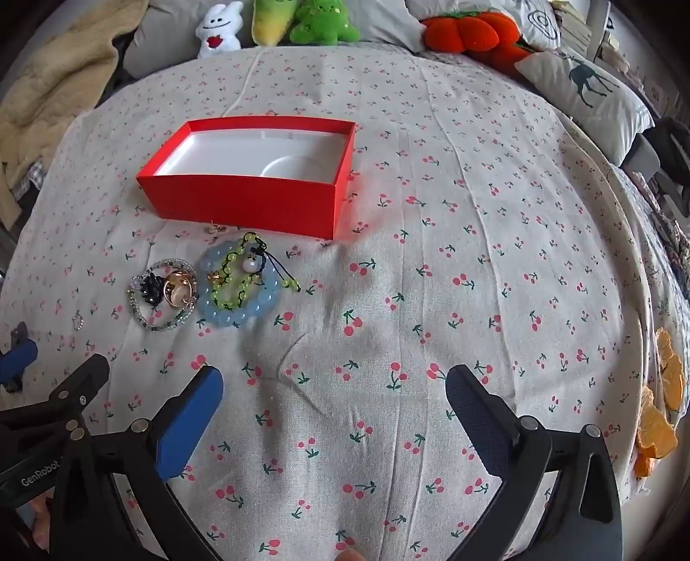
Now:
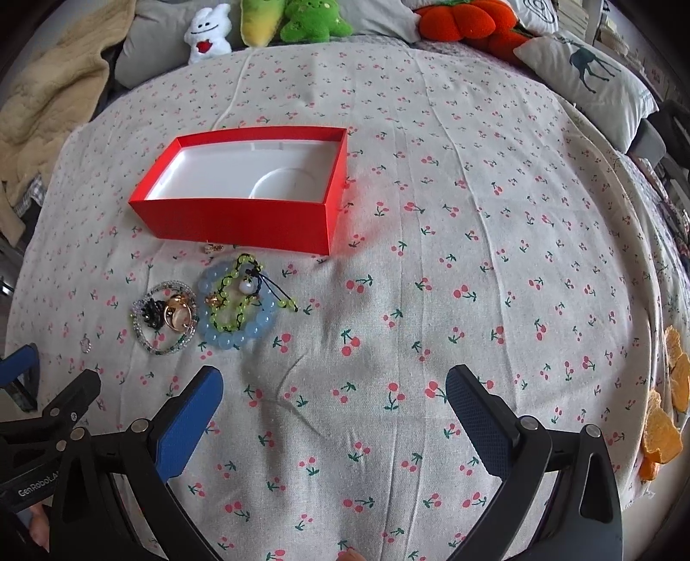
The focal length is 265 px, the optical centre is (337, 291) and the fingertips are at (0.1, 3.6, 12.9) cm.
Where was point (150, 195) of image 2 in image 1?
[158, 172]
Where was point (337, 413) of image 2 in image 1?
[339, 391]
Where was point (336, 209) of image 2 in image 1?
[341, 198]
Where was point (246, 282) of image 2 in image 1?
[250, 260]
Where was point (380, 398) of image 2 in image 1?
[382, 377]
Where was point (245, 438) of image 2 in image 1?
[241, 417]
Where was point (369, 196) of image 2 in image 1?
[372, 189]
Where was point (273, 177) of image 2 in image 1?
[282, 163]
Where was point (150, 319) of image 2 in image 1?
[148, 294]
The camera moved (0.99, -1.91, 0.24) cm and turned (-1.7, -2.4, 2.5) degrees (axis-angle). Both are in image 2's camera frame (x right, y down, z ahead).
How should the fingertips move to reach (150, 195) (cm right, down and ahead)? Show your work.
Same point in image 1: (158, 172)
Lens distortion: too large to triangulate
Depth ≈ 19.1 cm
Right of the camera ≈ -17.5 cm
Down from the camera ≈ -9.0 cm
Offset = (right, down, depth) − fingertips = (-17.5, -9.0, 19.1) − (0.1, 3.6, 12.9) = (-17.6, -12.6, 6.2) cm
Is that point where the fingertips would close? no
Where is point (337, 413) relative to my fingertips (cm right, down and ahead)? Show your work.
Same point in image 1: (339, 391)
Lens distortion: too large to triangulate
Depth ≈ 14.9 cm
Right of the camera ≈ 0.0 cm
Down from the camera ≈ 7.5 cm
Offset = (right, down, depth) − fingertips = (0.0, 7.5, 14.9) − (0.1, 3.6, 12.9) = (-0.1, 3.9, 2.0) cm
Is that point where the fingertips would close? no
